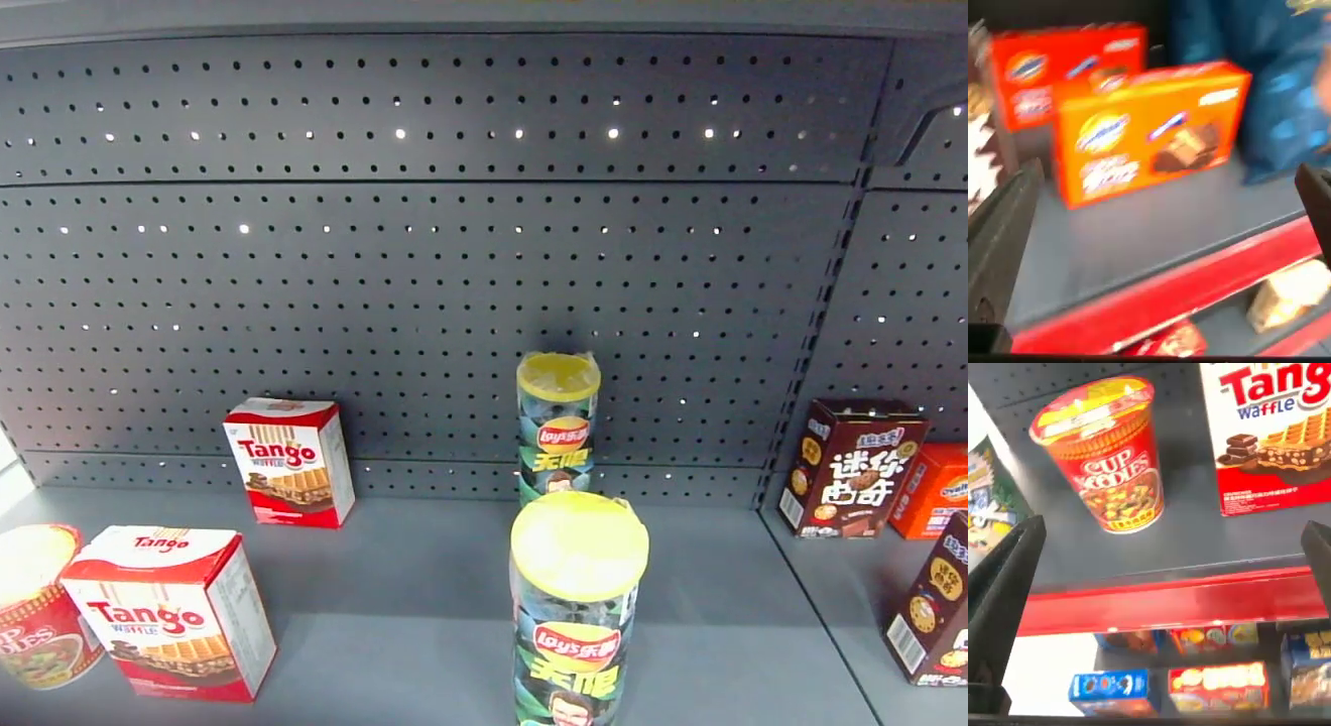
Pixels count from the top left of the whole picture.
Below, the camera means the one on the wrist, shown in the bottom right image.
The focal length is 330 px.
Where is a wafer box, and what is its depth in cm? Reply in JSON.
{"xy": [1289, 433], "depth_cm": 21.5}
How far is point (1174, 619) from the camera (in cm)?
26.2
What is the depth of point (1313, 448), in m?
0.223
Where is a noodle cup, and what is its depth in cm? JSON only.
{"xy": [1112, 454], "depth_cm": 23.0}
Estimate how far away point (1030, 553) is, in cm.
11.4
